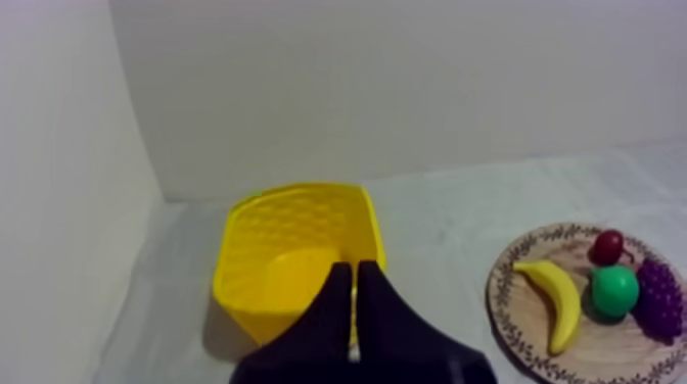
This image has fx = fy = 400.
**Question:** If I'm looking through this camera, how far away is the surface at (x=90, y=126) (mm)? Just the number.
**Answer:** 513

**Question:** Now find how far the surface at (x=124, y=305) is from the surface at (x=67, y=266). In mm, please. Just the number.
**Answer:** 136

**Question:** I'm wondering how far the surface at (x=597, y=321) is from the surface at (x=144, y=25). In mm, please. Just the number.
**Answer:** 841

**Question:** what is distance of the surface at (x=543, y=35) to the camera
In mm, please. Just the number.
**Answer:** 650

